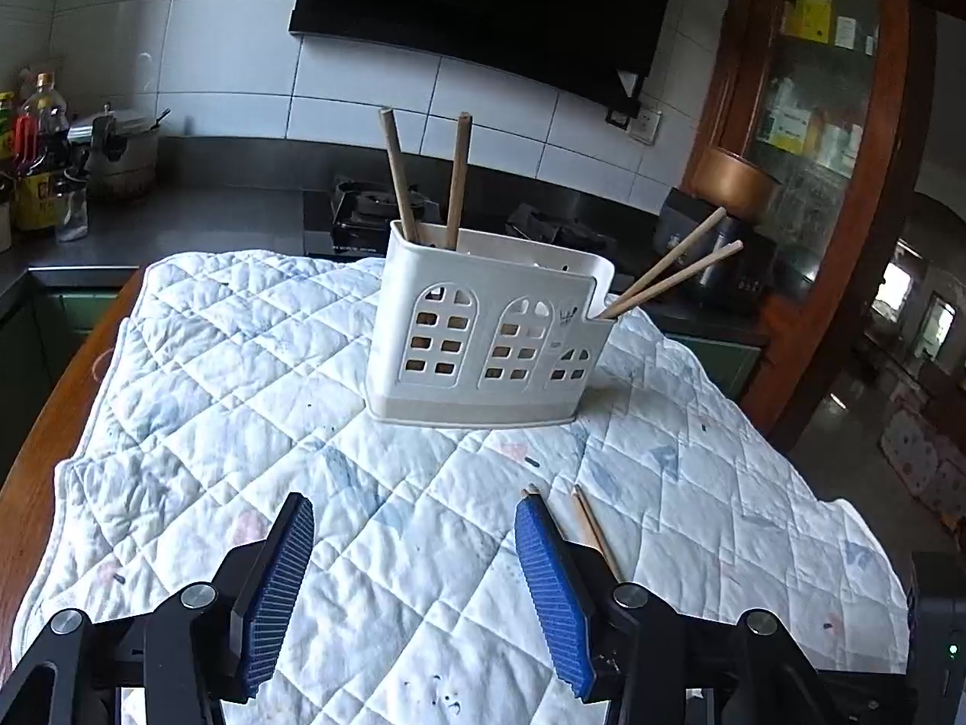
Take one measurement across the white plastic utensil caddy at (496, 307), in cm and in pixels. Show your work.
Physical size ≈ 15.5 cm
Opposite edges: (477, 426), (508, 237)
Size in pixels = √((508 - 477)² + (426 - 237)²) = 192 px
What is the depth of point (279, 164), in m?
0.972
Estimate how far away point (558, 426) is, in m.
0.407
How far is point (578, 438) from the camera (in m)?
0.402
